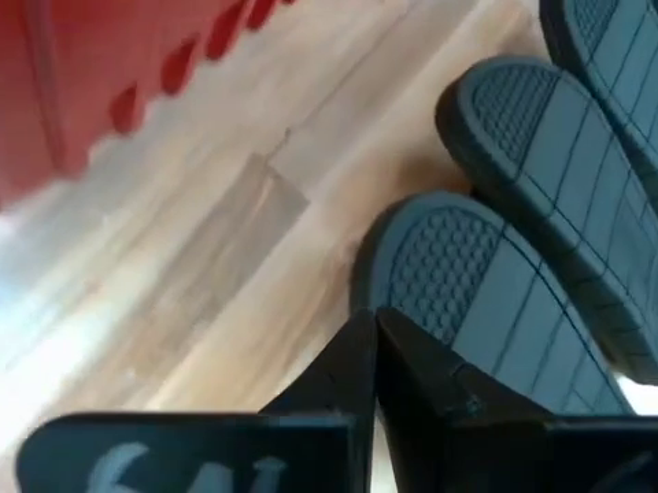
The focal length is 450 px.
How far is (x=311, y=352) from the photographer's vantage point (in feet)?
0.72

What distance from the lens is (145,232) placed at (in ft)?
0.65

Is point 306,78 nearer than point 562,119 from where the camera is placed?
No

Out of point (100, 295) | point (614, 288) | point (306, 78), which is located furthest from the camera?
point (306, 78)

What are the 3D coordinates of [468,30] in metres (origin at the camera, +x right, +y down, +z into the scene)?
(0.102, -0.158, 0.322)

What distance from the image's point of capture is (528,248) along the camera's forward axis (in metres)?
0.19

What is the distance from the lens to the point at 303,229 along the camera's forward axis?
23.2 centimetres

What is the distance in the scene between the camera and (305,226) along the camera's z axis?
23.2 centimetres

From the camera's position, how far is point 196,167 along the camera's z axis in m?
0.21

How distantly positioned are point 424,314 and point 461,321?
17 millimetres

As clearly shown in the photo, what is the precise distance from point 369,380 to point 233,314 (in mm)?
148

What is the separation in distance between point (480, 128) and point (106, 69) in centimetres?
14.6

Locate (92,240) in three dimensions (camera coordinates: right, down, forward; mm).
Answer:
(-101, -3, 190)

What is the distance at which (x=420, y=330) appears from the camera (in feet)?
0.29

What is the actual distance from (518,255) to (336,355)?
133 mm

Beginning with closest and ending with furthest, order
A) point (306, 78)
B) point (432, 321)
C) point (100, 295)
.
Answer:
point (432, 321) → point (100, 295) → point (306, 78)

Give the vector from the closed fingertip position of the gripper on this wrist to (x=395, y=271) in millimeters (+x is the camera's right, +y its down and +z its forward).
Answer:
(12, -11, 52)

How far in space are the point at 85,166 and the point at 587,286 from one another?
0.790 ft

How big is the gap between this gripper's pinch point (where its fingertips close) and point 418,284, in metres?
0.06

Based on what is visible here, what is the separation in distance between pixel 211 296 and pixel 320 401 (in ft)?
0.50

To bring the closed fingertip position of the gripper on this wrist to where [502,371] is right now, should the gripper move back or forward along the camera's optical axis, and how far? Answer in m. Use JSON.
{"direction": "forward", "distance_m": 0.064}

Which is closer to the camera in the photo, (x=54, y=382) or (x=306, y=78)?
(x=54, y=382)

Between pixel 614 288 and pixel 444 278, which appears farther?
pixel 614 288

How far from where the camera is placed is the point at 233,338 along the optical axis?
0.21 m

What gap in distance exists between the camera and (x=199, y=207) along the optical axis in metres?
0.21

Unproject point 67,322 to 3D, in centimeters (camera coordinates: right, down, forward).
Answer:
(-10.6, 3.1, 18.0)

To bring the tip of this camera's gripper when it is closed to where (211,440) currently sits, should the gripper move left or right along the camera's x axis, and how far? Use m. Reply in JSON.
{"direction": "left", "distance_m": 0.021}
